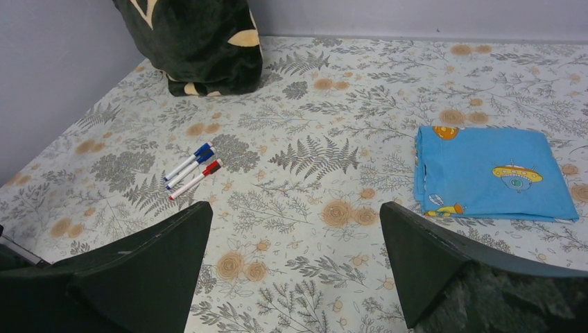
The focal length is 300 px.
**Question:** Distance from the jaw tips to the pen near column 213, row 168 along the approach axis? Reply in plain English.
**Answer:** In the pointing direction, the distance still to close between the jaws and the pen near column 213, row 168 is 26.8 centimeters.

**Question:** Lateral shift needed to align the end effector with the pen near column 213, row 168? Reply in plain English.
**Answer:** Seen from the wrist camera, the pen near column 213, row 168 is offset from the fingertips by 15.1 centimeters left.

